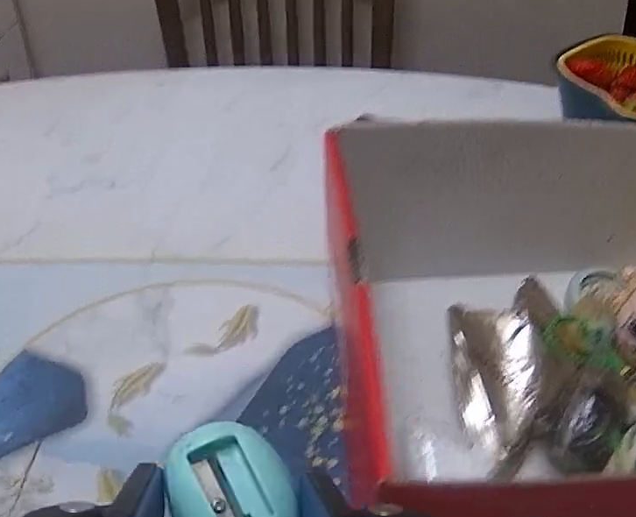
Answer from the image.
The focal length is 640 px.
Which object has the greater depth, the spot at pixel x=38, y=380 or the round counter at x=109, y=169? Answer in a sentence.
Between the spot at pixel x=38, y=380 and the round counter at x=109, y=169, the more distant from the lens is the round counter at x=109, y=169.
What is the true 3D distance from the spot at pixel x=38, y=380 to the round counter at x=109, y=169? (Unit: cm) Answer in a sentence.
The distance from the spot at pixel x=38, y=380 to the round counter at x=109, y=169 is 22cm.
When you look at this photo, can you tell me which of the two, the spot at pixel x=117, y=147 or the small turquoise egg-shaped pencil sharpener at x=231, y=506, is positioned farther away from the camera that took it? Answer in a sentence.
Depth comparison of the spot at pixel x=117, y=147 and the small turquoise egg-shaped pencil sharpener at x=231, y=506: the farther is the spot at pixel x=117, y=147.
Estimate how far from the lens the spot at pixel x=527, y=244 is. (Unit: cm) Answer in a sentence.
The spot at pixel x=527, y=244 lies at roughly 40cm from the camera.
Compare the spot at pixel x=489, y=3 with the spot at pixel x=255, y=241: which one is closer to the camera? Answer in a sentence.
Comparing the spot at pixel x=489, y=3 and the spot at pixel x=255, y=241, the smaller distance from the camera belongs to the spot at pixel x=255, y=241.
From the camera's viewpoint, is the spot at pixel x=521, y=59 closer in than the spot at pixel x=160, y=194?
No.
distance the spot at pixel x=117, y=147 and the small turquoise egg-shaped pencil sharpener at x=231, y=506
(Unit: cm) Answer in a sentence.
The distance of the spot at pixel x=117, y=147 from the small turquoise egg-shaped pencil sharpener at x=231, y=506 is about 47cm.
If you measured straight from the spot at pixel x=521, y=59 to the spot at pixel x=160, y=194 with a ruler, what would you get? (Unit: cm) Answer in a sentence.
A string stretched from the spot at pixel x=521, y=59 to the spot at pixel x=160, y=194 would measure 109cm.
